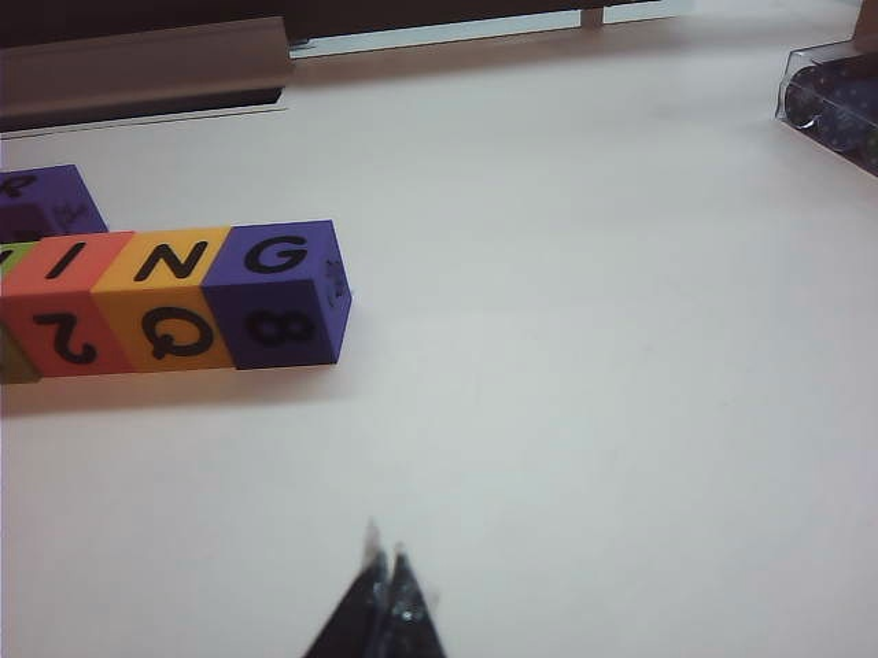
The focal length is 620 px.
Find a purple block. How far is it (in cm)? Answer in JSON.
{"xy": [276, 281], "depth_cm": 26.9}
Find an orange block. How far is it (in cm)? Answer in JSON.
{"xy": [50, 311], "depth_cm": 28.6}
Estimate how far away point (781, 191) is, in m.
0.379
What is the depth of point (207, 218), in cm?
42.7
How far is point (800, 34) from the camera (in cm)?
59.1
